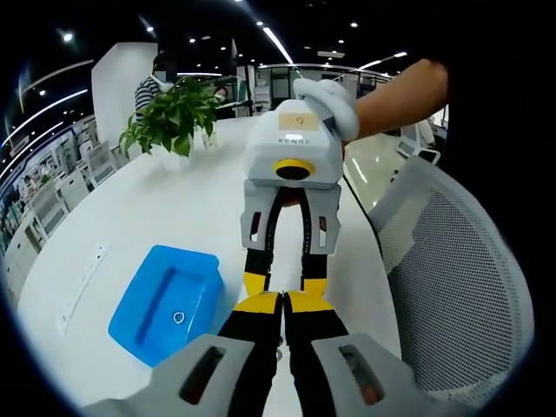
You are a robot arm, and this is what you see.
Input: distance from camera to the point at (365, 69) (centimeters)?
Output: About 426.0 cm.
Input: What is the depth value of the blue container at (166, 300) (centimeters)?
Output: About 21.0 cm.
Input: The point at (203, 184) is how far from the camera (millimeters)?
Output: About 494 mm.
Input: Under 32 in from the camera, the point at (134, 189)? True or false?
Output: True.
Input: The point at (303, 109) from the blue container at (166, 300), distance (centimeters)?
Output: About 29.3 cm.
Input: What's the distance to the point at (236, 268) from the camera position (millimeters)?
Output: About 269 mm.
